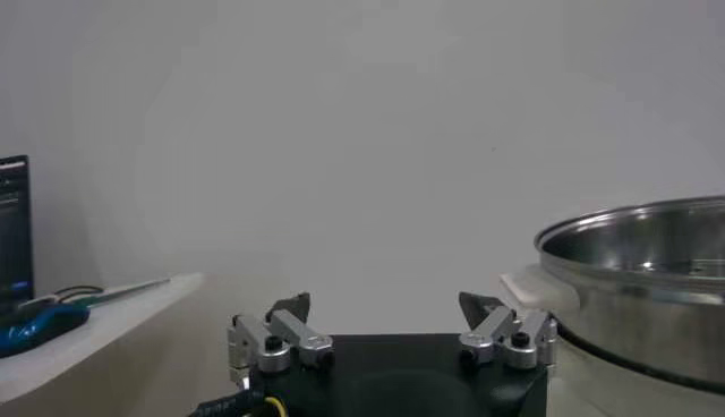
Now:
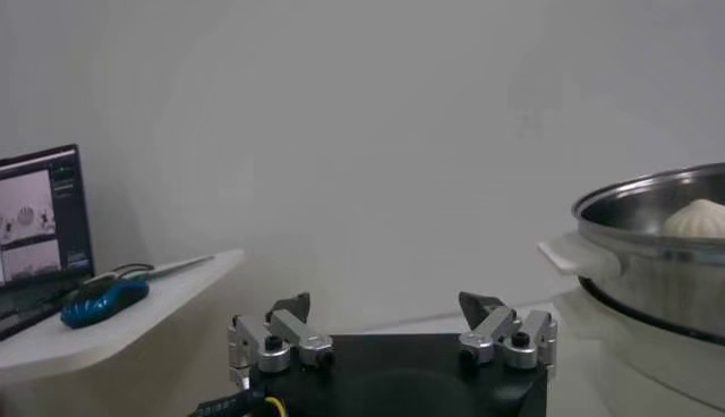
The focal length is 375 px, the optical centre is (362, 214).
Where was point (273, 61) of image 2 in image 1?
[244, 82]
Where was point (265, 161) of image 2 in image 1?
[231, 182]
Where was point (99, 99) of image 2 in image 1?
[57, 110]
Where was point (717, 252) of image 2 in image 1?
[670, 288]
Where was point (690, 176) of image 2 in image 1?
[645, 212]
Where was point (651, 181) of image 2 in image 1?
[609, 216]
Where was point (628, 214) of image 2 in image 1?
[588, 248]
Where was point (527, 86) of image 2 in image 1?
[494, 120]
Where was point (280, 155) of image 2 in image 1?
[246, 177]
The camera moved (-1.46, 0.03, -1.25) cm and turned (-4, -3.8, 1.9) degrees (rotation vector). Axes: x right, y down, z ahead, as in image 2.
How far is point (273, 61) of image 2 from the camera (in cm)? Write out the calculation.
Match in image 1: (244, 82)
Lens distortion: small
With the camera's turn undone = (244, 82) rotated by (4, 3.8, -1.9) degrees = (263, 58)
Shift in x = 263 − 273 = -10 px
Pixels from centre = 263 − 362 = -99 px
Depth = (focal length × move right − pixels from centre × move ahead) ÷ shift = (375 × (-1.46) − (-99) × (-1.25)) ÷ (-10) = (-547.5 − 123.75) ÷ (-10) = -671.25 ÷ (-10) = 67.1 cm
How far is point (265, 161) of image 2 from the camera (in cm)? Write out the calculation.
Match in image 1: (231, 182)
Lens distortion: small
With the camera's turn undone = (231, 182) rotated by (4, 3.8, -1.9) degrees = (256, 160)
Shift in x = 256 − 265 = -9 px, too small to triangulate
Depth by eye ≈ 71.0 cm
